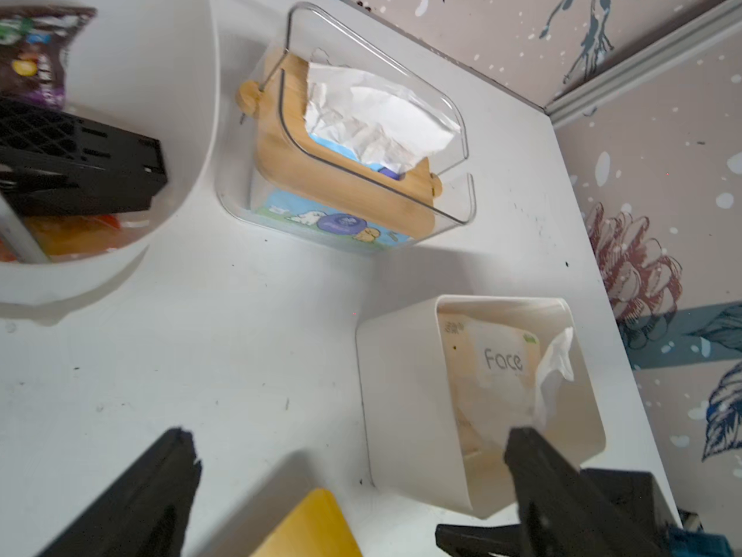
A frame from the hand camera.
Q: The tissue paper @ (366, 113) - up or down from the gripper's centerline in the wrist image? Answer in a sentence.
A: For the fingers to point right at the tissue paper @ (366, 113), the wrist-cam view says move up.
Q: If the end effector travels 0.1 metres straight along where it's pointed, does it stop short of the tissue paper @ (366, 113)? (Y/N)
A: Y.
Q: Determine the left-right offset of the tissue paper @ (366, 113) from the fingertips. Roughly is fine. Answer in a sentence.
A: To be in line with the tissue paper @ (366, 113), the fingertips should slide 0.01 metres to the right.
